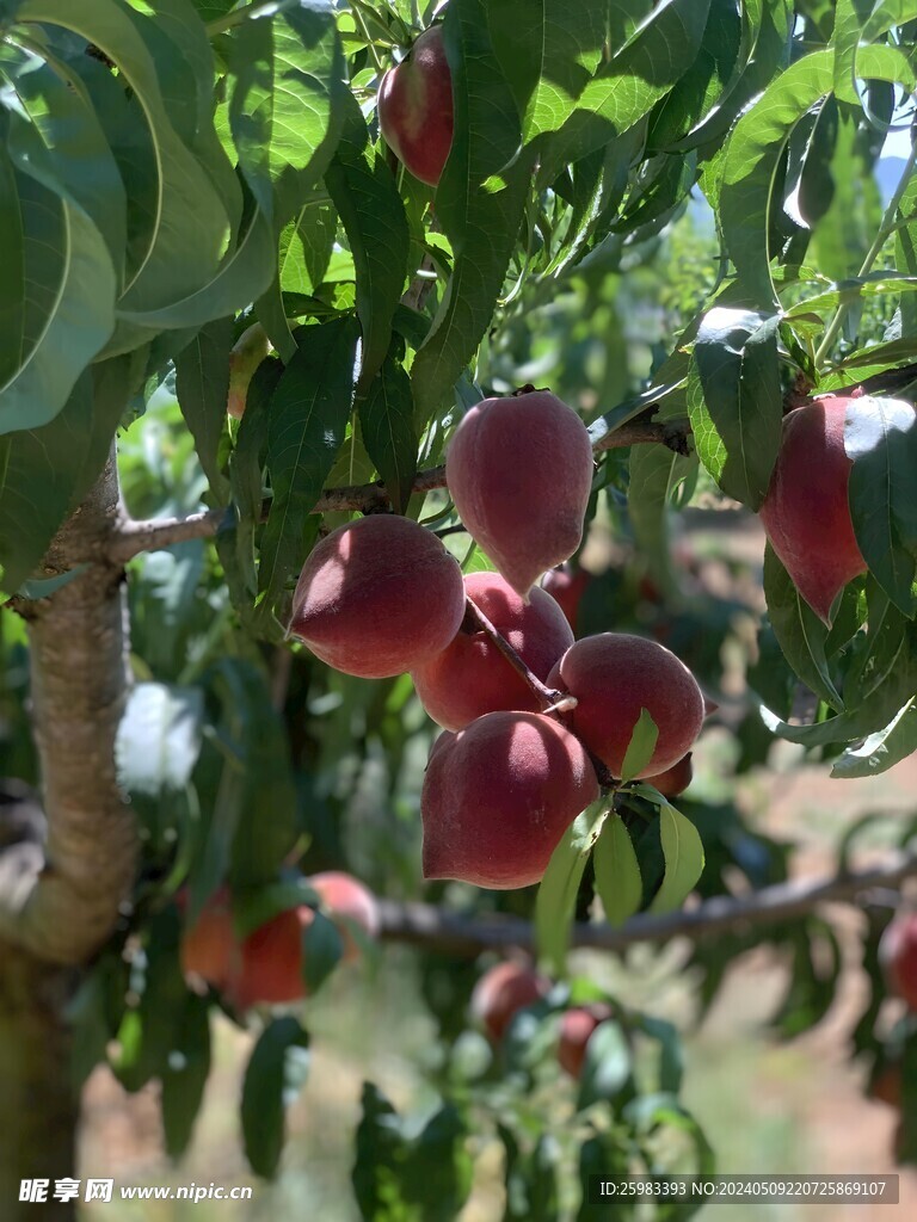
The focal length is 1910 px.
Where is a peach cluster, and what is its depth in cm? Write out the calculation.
Position in the image: (499, 647)
Edges: (462, 419), (543, 874)
Span in the image = sqrt((543 - 462)^2 + (874 - 419)^2) = 462 px
True span: about 15.7 cm
Distance = focal length * true span / span in the image = 1910 * 15.7 / 462 = 64.9 cm
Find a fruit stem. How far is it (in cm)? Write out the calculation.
Position in the image: (517, 661)
Edges: (465, 597), (564, 709)
Span in the image = sqrt((564 - 465)^2 + (709 - 597)^2) = 149 px
True span: about 5.3 cm
Distance = focal length * true span / span in the image = 1910 * 5.3 / 149 = 67.9 cm
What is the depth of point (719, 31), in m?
0.65
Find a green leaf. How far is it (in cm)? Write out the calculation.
Position in the image: (306, 444)
Edges: (269, 603), (333, 321)
Span in the image = sqrt((333 - 269)^2 + (603 - 321)^2) = 289 px
True span: about 10.2 cm
Distance = focal length * true span / span in the image = 1910 * 10.2 / 289 = 67.4 cm
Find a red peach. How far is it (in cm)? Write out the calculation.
Position in the image: (814, 504)
Edges: (810, 403), (822, 618)
Span in the image = sqrt((822 - 810)^2 + (618 - 403)^2) = 215 px
True span: about 7.2 cm
Distance = focal length * true span / span in the image = 1910 * 7.2 / 215 = 64.0 cm
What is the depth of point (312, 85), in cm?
59.7
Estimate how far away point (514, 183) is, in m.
0.62
